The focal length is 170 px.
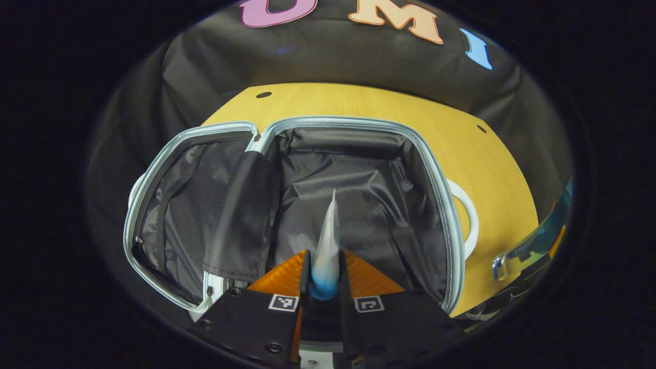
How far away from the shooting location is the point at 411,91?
470 millimetres

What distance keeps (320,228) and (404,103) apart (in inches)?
20.25

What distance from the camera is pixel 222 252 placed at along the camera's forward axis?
11.8 centimetres

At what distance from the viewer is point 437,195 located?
0.162 m

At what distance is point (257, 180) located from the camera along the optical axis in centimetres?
17.9

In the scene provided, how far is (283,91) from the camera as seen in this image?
44.5 cm

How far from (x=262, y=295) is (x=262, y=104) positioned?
1.659 feet

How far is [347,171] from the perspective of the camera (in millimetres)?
247

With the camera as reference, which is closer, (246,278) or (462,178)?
(246,278)

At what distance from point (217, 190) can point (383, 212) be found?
0.235 m

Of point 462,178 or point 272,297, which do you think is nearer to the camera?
point 272,297

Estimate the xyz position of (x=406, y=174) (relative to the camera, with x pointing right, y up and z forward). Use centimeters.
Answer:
(12.0, 2.4, 22.9)

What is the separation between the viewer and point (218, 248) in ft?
0.388

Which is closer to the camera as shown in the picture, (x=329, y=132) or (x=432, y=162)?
(x=432, y=162)

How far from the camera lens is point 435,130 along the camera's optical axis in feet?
1.183

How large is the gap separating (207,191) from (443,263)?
31.5 cm

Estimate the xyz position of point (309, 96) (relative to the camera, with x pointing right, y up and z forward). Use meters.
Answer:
(-0.054, 0.314, 0.421)

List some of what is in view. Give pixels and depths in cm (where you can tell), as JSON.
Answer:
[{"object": "pale blue hard-shell suitcase", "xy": [440, 205], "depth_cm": 15.4}, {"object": "round-cornered yellow wooden table", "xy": [492, 169]}]
